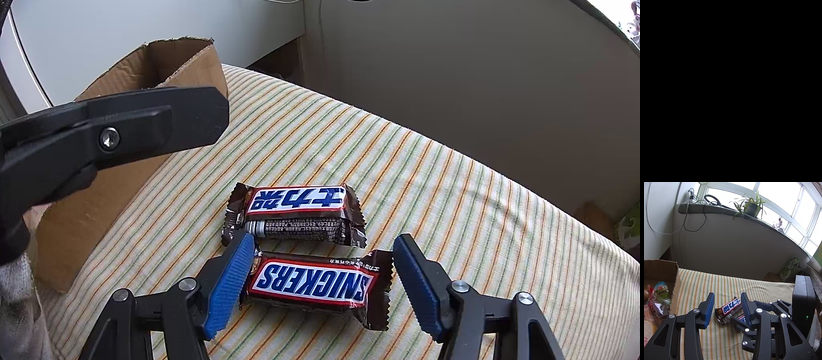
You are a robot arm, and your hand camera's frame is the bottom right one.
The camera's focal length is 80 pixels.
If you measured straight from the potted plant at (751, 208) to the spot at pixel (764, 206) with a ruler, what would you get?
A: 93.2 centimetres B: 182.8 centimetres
A: 93.2 centimetres
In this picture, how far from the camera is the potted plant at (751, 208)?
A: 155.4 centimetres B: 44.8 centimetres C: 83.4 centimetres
B: 44.8 centimetres
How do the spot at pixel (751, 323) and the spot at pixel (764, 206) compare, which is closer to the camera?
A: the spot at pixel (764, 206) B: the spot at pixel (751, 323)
B: the spot at pixel (751, 323)
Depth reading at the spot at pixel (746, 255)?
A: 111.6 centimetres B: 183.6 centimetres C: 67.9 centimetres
C: 67.9 centimetres
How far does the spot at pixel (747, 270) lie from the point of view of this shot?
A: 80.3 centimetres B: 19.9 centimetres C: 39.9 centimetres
A: 80.3 centimetres
